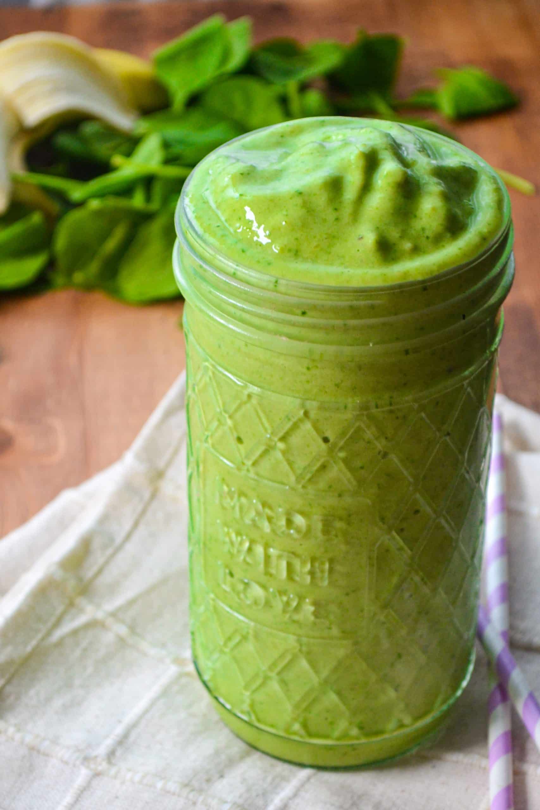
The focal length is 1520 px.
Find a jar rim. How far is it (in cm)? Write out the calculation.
Position in the image: (310, 287)
Edges: (184, 245), (507, 233)
Span in pixels = sqrt((507 - 184)^2 + (245 - 233)^2) = 323 px
True span: about 6.9 cm
Depth = focal length * true span / span in pixels = 1520 * 6.9 / 323 = 32.5 cm
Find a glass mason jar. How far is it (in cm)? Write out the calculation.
Position in the image: (337, 496)
Edges: (329, 764), (341, 290)
Span in pixels = sqrt((341 - 329)^2 + (764 - 290)^2) = 474 px
True span: about 11.2 cm
Depth = focal length * true span / span in pixels = 1520 * 11.2 / 474 = 35.9 cm
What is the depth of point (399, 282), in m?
0.318
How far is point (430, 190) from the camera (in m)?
0.332
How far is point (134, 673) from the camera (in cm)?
43.0
